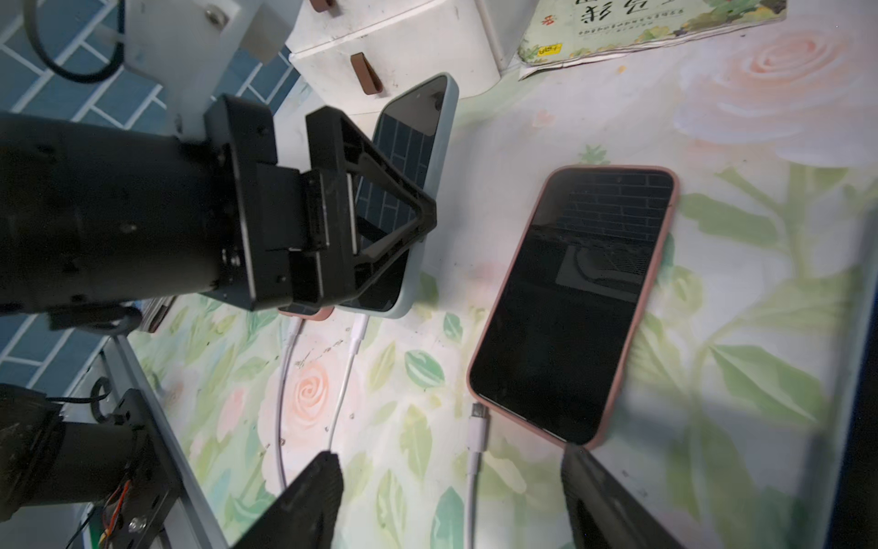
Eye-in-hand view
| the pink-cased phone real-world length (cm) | 15.0 |
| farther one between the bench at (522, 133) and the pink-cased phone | bench |
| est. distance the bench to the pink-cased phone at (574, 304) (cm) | 14.8 |
